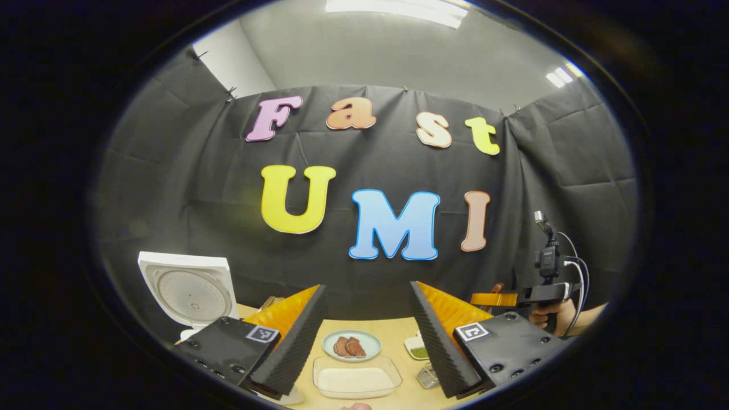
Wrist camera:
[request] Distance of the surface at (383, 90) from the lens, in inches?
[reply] 34.0
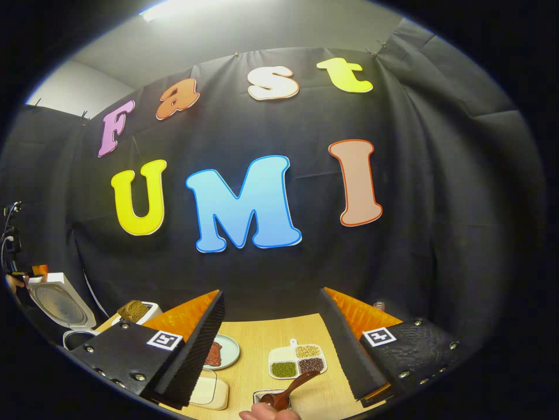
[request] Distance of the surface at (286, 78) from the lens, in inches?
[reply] 21.6
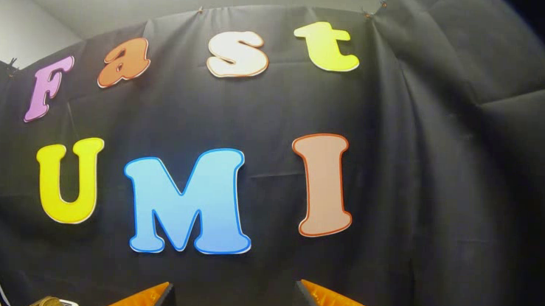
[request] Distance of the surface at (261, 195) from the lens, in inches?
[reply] 22.8
